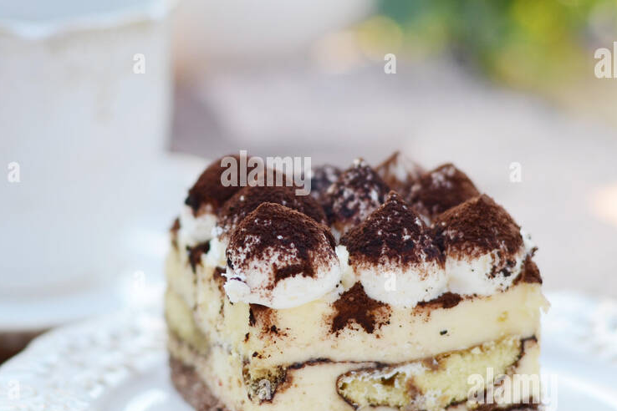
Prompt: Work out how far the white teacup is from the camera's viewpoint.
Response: Looks like 455 mm.

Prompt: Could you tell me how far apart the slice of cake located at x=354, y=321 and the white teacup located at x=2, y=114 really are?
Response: That's roughly 112 mm.

